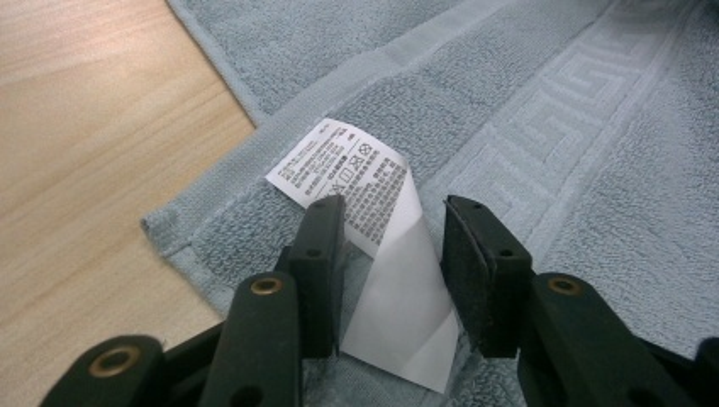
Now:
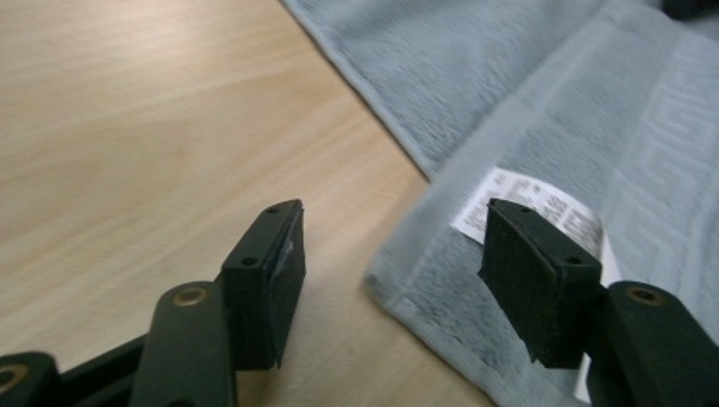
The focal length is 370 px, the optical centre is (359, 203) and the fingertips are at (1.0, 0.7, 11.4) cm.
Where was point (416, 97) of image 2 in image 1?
[263, 52]
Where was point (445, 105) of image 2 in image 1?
[290, 60]
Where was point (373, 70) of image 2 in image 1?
[222, 25]
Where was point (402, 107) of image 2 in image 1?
[246, 61]
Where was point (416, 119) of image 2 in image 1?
[258, 73]
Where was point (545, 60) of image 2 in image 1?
[436, 15]
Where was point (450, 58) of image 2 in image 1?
[312, 14]
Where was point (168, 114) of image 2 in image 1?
out of view
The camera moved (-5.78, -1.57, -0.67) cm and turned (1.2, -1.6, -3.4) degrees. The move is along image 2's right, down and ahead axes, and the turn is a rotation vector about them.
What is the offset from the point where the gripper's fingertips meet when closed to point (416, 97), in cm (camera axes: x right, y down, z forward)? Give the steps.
Match in image 1: (263, 52)
Lens distortion: small
Without the rotation = (263, 52) rotated by (-1.2, 1.6, 3.4) degrees = (283, 57)
Disparity in x = 283 - 416 = -133 px
Pixels from centre = 283 - 359 = -76 px
Depth = (focal length * move right - pixels from centre * move ahead) / disparity = (370 * (-5.78) - (-76) * (-0.67)) / (-133) = (-2138.6 - 50.92) / (-133) = -2189.52 / (-133) = 16.5 cm
Right of the camera = (x - centre x) * depth / focal length = (416 - 359) * 16.5 / 370 = 2.5 cm
Down from the camera = (y - centre y) * depth / focal length = (97 - 203) * 16.5 / 370 = -4.7 cm
From the fingertips = (right, down, depth) - fingertips = (2.5, -4.7, 16.5) - (1.0, 0.7, 11.4) = (1.5, -5.4, 5.1) cm
Is that point where the fingertips would close? no
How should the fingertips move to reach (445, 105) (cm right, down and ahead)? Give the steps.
Match in image 1: (290, 60)
Lens distortion: small
Without the rotation = (290, 60) rotated by (-1.2, 1.6, 3.4) degrees = (309, 66)
Disparity in x = 309 - 445 = -136 px
Pixels from centre = 309 - 359 = -50 px
Depth = (focal length * move right - pixels from centre * move ahead) / disparity = (370 * (-5.78) - (-50) * (-0.67)) / (-136) = (-2138.6 - 33.5) / (-136) = -2172.1 / (-136) = 16.0 cm
Right of the camera = (x - centre x) * depth / focal length = (445 - 359) * 16.0 / 370 = 3.7 cm
Down from the camera = (y - centre y) * depth / focal length = (105 - 203) * 16.0 / 370 = -4.2 cm
From the fingertips = (right, down, depth) - fingertips = (3.7, -4.2, 16.0) - (1.0, 0.7, 11.4) = (2.7, -4.9, 4.6) cm
Is that point where the fingertips would close? no
